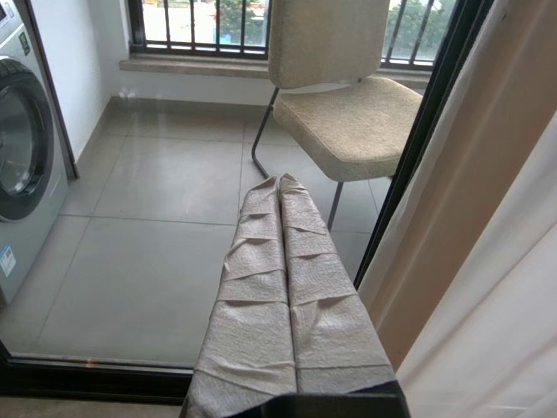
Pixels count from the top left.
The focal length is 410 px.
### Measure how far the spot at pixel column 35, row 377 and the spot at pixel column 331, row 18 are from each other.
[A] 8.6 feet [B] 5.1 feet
B

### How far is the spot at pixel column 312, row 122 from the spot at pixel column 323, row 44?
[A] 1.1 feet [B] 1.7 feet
A

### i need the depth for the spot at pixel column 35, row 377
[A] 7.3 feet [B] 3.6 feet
B

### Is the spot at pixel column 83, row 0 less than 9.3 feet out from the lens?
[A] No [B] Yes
B

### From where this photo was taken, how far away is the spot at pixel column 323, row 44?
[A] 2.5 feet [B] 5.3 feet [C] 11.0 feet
B

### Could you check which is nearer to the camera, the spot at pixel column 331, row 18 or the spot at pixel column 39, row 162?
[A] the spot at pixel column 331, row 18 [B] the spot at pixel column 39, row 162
B

